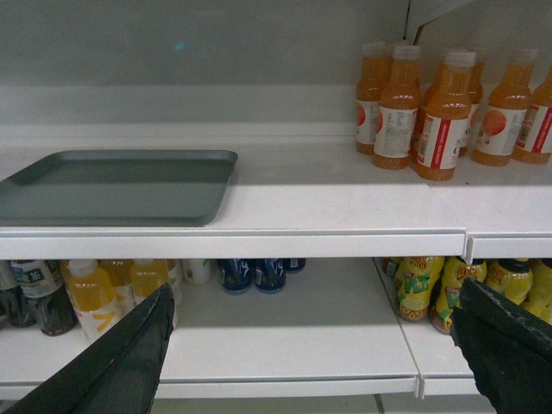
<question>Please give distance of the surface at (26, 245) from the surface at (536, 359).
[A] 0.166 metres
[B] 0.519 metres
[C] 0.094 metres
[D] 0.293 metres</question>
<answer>B</answer>
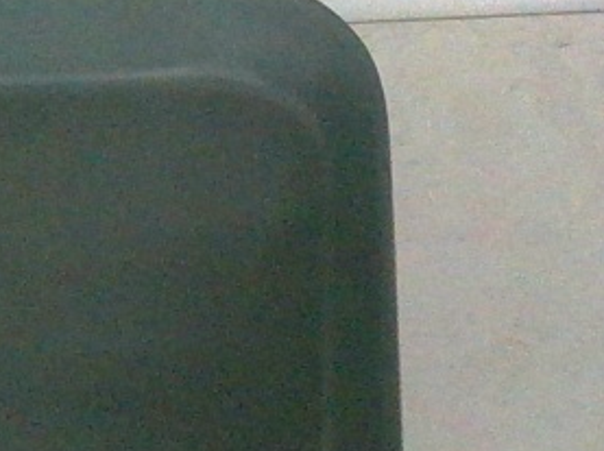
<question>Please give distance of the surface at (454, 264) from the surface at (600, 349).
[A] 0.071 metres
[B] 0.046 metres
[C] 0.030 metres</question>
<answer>B</answer>
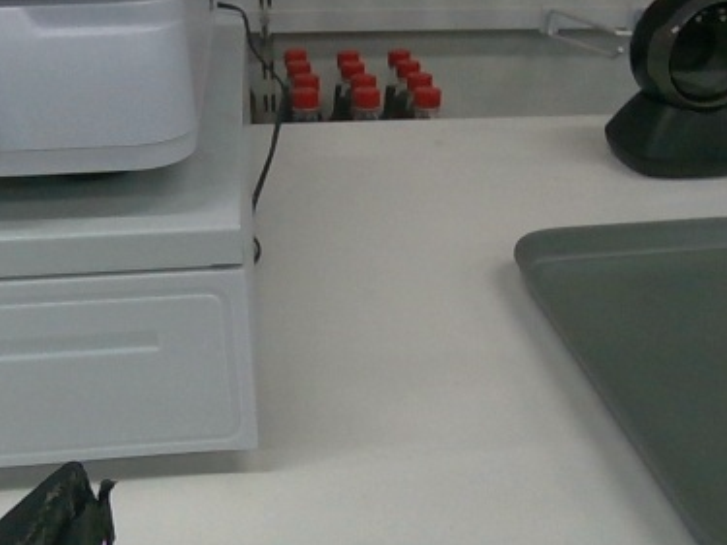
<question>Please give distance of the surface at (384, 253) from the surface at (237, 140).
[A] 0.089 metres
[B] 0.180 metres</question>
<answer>B</answer>
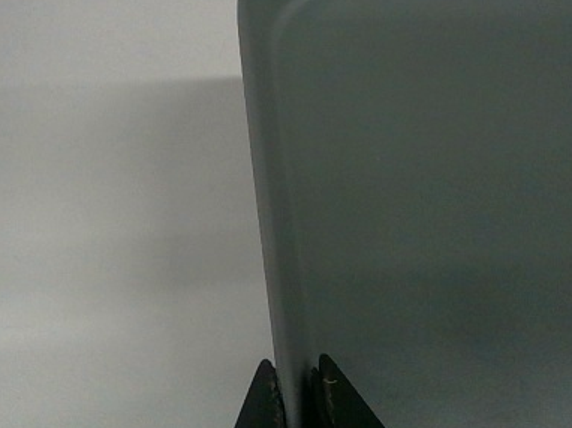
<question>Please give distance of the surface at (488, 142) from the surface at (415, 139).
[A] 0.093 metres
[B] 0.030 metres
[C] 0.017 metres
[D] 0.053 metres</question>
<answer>C</answer>
